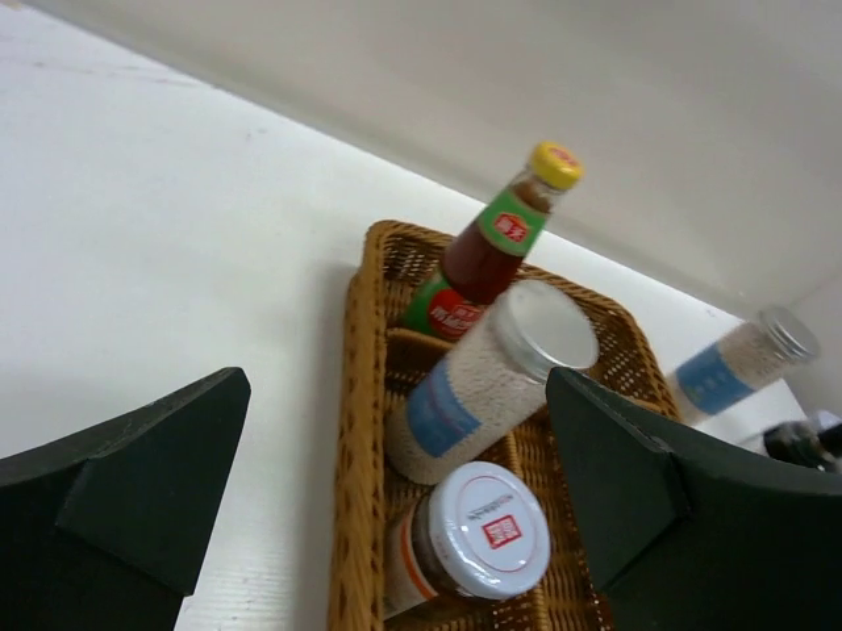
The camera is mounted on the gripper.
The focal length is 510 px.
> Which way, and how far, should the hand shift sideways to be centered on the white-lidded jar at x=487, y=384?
4.4 centimetres right
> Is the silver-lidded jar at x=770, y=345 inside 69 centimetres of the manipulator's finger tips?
Yes
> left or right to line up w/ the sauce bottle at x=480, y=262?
Right
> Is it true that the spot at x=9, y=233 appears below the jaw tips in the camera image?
No
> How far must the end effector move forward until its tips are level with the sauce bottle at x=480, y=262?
16.3 centimetres
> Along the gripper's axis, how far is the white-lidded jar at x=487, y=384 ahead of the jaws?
6.2 centimetres
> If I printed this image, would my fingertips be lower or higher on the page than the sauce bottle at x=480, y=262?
Lower
